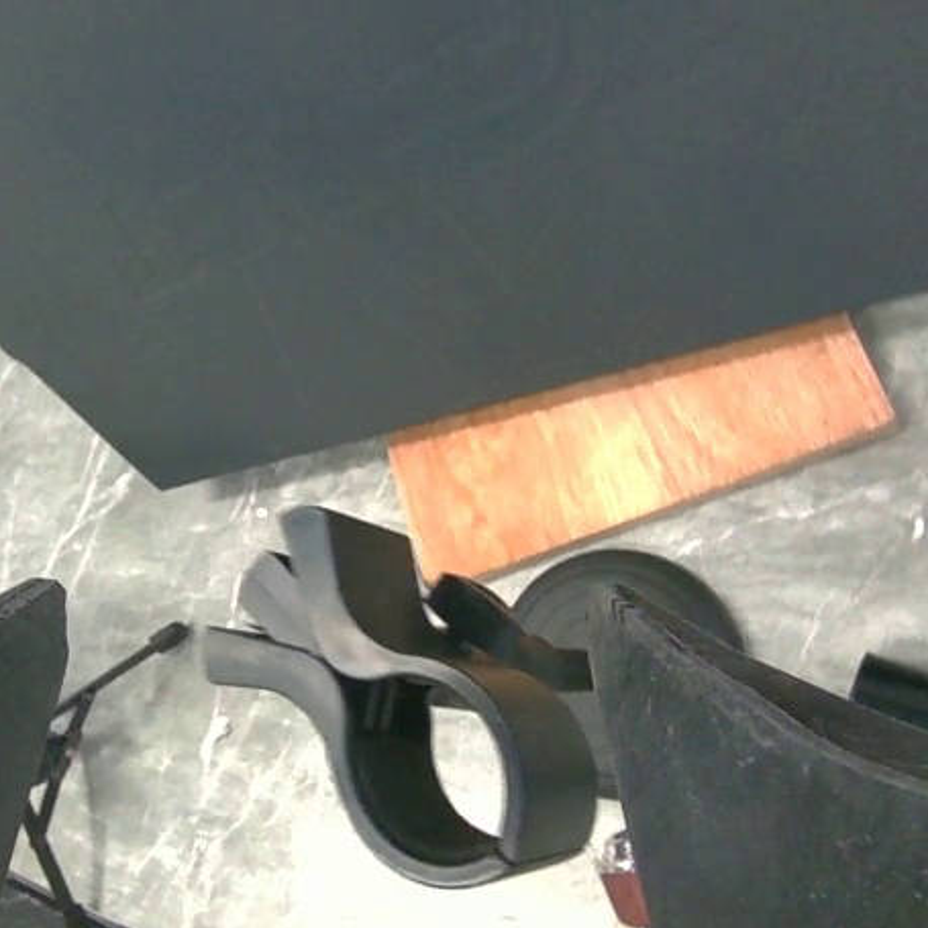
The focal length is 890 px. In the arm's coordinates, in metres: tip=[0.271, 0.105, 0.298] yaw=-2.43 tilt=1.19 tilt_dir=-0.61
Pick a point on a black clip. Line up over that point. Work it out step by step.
Black clip: at (349, 651)
Spot straight below the gripper: (506, 631)
Offset right in the image ≈ -0.023 m
Offset up in the image ≈ -0.007 m
Image right, in the arm's axes = (cos(yaw), sin(yaw)) = (cos(-2.43), sin(-2.43)) = (-0.757, -0.653)
Image up, in the arm's axes = (-sin(yaw), cos(yaw)) = (0.653, -0.757)
Move = offset right × image right + offset up × image up = -0.023 × (-0.757, -0.653) + (-0.007) × (0.653, -0.757) = (0.013, 0.020) m
Target = tip + move = (0.271, 0.105) + (0.013, 0.020) = (0.284, 0.125) m
Length of the move = √(0.013² + 0.020²) = 0.024 m
Lined up before moving (within 0.02 m)? 0.024 ≥ 0.02, so no
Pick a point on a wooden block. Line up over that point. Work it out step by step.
Wooden block: at (529, 474)
Spot straight below the gripper: (506, 631)
Offset right in the image ≈ -0.063 m, ignoring height (the point only appears right of the landing spot because of the viewpoint)
Offset up in the image ≈ 0.091 m
Image right, in the arm's axes = (cos(yaw), sin(yaw)) = (cos(-2.43), sin(-2.43)) = (-0.757, -0.653)
Image up, in the arm's axes = (-sin(yaw), cos(yaw)) = (0.653, -0.757)
Move = offset right × image right + offset up × image up = -0.063 × (-0.757, -0.653) + 0.091 × (0.653, -0.757) = (0.107, -0.028) m
Target = tip + move = (0.271, 0.105) + (0.107, -0.028) = (0.378, 0.077) m
Length of the move = √(0.107² + (-0.028)²) = 0.111 m
Lined up before moving (within 0.02 m)? 0.111 ≥ 0.02, so no
